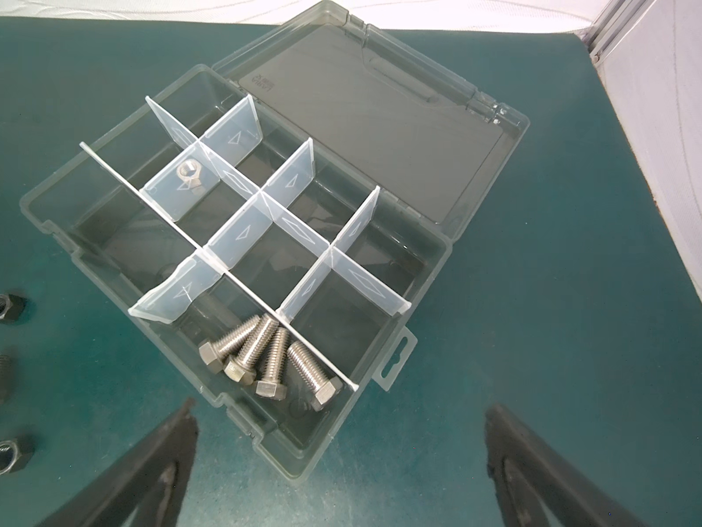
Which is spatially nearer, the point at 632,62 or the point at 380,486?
the point at 380,486

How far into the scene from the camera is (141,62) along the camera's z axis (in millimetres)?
353

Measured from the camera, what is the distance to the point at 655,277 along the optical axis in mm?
308

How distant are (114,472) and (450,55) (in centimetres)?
48.4

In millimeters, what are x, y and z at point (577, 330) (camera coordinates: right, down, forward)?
(208, 57, 283)

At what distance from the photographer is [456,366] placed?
0.264m

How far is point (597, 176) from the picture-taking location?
34.5cm

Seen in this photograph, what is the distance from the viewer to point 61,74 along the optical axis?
0.338m

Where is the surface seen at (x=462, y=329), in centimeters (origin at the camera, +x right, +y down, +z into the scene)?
(10.1, 5.5, 27.5)

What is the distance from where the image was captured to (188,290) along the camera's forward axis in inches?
9.40

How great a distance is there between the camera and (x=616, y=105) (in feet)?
1.368

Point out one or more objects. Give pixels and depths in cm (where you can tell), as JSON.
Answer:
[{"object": "clear organizer box", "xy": [448, 246]}, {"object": "single silver nut", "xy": [189, 171], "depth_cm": 26.3}]

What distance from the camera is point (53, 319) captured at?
0.248m

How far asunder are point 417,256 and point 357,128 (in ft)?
0.521

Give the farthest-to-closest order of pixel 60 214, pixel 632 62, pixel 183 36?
1. pixel 632 62
2. pixel 183 36
3. pixel 60 214

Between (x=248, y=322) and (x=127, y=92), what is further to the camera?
(x=127, y=92)

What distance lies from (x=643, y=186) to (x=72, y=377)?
0.596m

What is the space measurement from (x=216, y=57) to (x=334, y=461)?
443 mm
